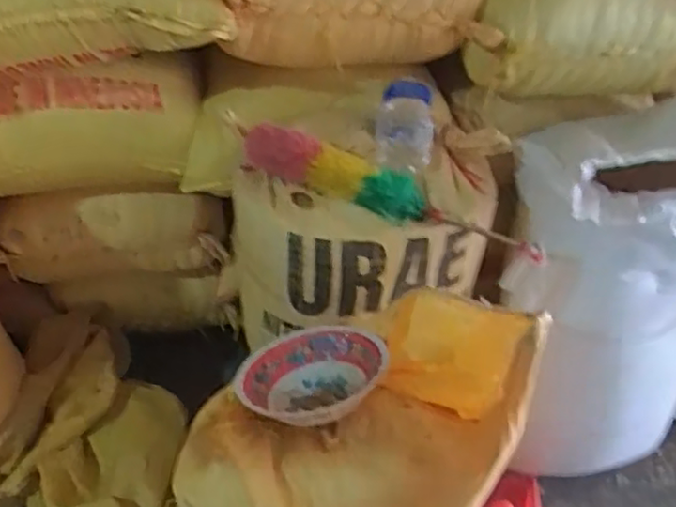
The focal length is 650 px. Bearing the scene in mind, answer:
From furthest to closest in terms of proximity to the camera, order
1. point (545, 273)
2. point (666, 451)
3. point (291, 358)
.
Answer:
point (666, 451), point (545, 273), point (291, 358)

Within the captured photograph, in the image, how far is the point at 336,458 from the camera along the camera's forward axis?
87.3 cm

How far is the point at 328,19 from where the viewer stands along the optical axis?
0.931 meters

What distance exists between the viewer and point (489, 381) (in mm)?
903

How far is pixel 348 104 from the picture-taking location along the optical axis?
1081 millimetres

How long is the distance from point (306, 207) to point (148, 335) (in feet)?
2.696

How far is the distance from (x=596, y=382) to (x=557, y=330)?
0.117 metres

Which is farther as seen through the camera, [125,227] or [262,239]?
[125,227]

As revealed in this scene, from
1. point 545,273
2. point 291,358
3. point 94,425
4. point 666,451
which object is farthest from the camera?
point 666,451

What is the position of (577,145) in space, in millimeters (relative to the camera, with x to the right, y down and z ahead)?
(385, -173, 1046)

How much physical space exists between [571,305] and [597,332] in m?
0.060

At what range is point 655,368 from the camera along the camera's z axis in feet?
3.737

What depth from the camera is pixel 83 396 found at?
4.074 feet

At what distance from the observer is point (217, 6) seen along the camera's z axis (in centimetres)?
83.4

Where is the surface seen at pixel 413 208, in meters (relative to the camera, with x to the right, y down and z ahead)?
(0.110, -0.065, 0.948)

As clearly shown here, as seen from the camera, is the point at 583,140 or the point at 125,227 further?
the point at 125,227

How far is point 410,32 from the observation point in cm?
96.8

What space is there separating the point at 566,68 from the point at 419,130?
30.6cm

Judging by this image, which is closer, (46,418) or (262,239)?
(262,239)

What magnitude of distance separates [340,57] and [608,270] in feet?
1.791

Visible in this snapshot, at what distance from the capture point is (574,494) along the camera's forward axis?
1.461 meters

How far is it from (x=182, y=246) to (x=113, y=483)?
0.452 m

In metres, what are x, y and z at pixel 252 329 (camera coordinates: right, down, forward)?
(-0.146, 0.128, 1.101)
